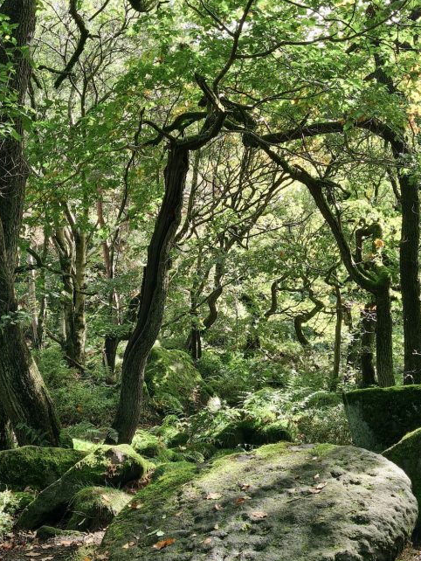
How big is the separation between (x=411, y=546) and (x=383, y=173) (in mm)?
8819

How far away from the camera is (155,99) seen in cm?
970

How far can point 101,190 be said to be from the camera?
12224mm

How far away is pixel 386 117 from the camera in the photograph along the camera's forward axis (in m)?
7.60

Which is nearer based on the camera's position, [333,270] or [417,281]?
[417,281]

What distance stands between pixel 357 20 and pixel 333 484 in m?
5.51

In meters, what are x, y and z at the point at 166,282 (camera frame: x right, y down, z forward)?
(-0.60, 0.03, 7.79)

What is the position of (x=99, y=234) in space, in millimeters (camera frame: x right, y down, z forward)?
(-2335, -966, 12077)

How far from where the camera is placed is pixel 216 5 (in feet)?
24.2

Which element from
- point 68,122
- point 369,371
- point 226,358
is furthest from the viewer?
point 226,358

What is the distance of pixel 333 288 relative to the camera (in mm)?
14507

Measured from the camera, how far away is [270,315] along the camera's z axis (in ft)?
59.1

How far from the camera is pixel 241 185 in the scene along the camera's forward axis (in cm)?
960

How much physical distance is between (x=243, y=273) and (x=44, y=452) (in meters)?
7.48

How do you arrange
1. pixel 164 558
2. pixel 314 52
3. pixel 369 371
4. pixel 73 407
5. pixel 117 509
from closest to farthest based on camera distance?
pixel 164 558 → pixel 117 509 → pixel 314 52 → pixel 73 407 → pixel 369 371

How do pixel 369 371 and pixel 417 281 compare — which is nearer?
pixel 417 281

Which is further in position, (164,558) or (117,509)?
(117,509)

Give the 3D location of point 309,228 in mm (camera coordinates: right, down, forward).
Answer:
(2784, -1459, 15954)

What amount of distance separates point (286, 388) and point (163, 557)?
8.13 meters

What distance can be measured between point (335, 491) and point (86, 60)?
11702 millimetres

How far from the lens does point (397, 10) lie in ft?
22.6

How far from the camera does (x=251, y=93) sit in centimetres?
845

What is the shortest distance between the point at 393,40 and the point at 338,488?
551cm
